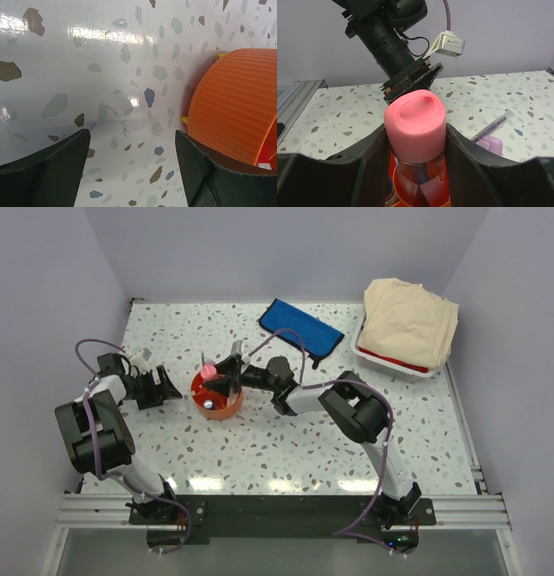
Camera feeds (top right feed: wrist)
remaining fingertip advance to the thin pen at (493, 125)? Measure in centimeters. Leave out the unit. 2.0
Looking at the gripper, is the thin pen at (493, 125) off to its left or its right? right
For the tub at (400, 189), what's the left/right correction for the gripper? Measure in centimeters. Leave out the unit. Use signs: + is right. -1.5
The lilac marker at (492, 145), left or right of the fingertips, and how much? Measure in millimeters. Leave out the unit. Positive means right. +74
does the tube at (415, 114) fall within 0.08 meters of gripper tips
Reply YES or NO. YES
